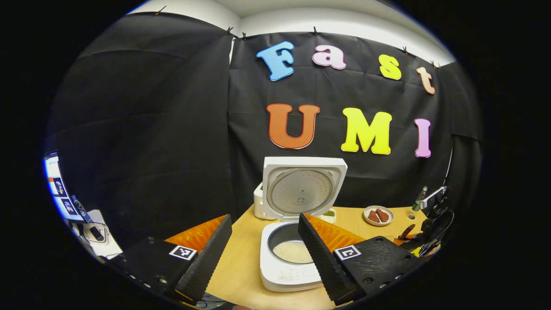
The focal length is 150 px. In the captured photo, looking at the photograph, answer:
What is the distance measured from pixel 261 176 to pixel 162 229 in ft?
2.365

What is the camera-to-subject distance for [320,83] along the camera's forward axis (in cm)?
76.3

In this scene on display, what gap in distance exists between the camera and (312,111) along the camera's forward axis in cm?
80.3

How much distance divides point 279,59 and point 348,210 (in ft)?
3.660

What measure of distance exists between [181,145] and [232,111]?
15.91 inches

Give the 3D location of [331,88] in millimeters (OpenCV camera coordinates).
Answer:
(337, -444, 756)

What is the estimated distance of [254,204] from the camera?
25.38 inches

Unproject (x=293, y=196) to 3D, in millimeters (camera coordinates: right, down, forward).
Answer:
(53, 135, 405)

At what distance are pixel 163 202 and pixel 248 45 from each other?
1258mm

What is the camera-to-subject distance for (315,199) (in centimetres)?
41.1

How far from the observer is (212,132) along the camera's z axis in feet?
2.561

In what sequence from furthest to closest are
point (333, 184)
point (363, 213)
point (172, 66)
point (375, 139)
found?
point (375, 139), point (363, 213), point (172, 66), point (333, 184)

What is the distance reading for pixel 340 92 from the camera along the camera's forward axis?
0.745 m

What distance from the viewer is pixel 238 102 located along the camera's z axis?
2.802 ft

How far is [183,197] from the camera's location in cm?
65.4

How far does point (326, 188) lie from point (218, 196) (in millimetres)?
723

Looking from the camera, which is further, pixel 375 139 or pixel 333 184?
pixel 375 139

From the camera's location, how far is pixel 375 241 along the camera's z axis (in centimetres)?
6.5

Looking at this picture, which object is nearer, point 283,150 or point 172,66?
point 172,66

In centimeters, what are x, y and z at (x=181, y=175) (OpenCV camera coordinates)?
(-47.9, 12.4, 63.9)

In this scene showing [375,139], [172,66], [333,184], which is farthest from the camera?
[375,139]

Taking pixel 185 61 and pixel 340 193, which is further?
pixel 340 193

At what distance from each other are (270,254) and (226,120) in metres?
0.824
